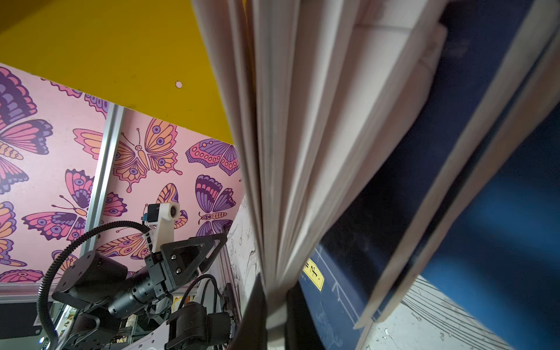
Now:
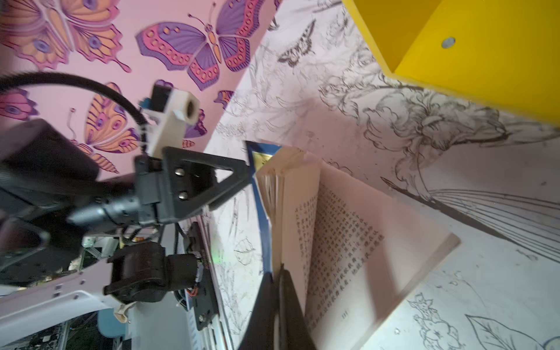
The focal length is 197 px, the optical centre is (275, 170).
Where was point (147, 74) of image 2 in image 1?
[192, 173]
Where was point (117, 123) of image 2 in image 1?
hidden
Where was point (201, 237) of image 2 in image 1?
[233, 297]
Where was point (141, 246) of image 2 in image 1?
[187, 307]
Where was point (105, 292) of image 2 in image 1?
[165, 348]
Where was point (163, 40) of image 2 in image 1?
[202, 150]
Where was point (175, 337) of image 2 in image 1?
out of view
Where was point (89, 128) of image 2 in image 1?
hidden
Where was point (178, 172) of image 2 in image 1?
moved
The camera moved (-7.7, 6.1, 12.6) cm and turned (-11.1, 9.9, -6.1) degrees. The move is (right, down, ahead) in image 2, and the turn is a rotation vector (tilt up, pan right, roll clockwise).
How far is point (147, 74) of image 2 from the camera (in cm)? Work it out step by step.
In image 1: (192, 173)
Lens distortion: small, but non-square pixels can throw off triangulation
Depth by eye ≈ 44.6 cm
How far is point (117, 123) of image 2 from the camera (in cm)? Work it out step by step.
In image 1: hidden, so can't triangulate
Depth by eye ≈ 47.7 cm
